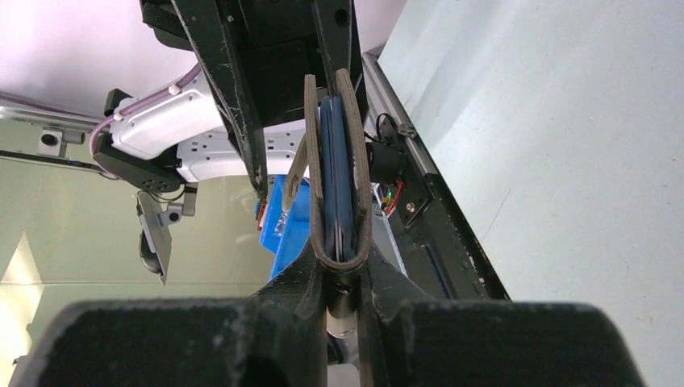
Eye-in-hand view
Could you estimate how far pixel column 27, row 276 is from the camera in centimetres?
129
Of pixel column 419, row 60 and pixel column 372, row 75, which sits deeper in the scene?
pixel column 372, row 75
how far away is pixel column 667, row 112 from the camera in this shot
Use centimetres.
26
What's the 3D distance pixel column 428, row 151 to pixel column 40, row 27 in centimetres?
68
